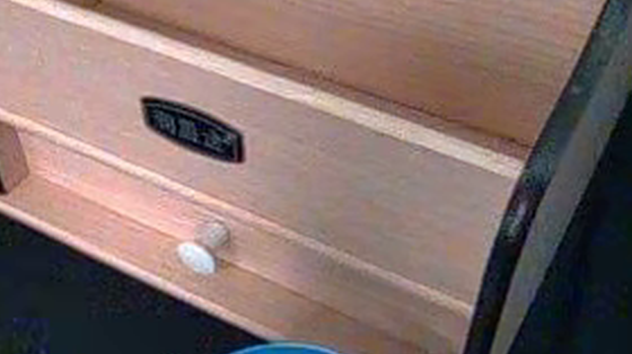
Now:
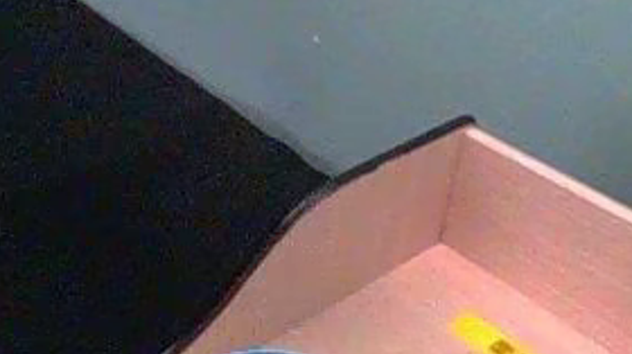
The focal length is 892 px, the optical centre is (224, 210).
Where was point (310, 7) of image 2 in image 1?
out of view
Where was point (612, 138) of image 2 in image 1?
out of view
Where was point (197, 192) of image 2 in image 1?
out of view
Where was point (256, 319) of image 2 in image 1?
out of view
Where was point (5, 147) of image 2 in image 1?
out of view
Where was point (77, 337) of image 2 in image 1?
out of view
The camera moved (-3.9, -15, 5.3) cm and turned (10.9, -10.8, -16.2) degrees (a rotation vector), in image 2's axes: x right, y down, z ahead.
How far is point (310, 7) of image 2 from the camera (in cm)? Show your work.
Match in image 1: out of view, so can't triangulate
Depth by eye: about 51.2 cm
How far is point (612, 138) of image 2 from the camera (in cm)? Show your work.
Match in image 1: out of view, so can't triangulate
Depth by eye: about 37.9 cm
